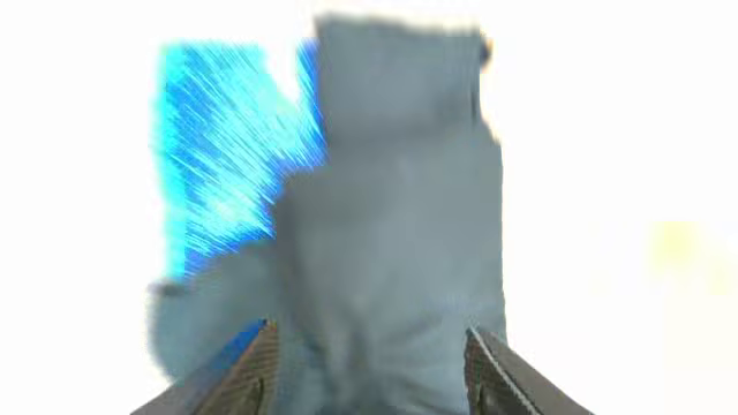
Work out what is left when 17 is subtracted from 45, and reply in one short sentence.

Subtracting 17 from 45 leaves 28.

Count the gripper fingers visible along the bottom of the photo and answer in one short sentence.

Two gripper fingers are visible.

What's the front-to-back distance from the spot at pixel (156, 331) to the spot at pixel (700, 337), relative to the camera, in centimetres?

6.8 cm.

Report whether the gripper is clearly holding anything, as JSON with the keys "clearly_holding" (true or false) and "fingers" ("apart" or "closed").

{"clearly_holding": false, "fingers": "apart"}

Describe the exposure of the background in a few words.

Overexposed, almost pure white

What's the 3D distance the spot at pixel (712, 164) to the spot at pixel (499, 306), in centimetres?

27.8 cm.

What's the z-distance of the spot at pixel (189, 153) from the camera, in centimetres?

29.8 cm.

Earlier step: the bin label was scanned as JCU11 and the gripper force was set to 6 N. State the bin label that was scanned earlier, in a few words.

Bin label JCU11

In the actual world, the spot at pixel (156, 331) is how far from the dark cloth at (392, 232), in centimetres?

19.6 cm.

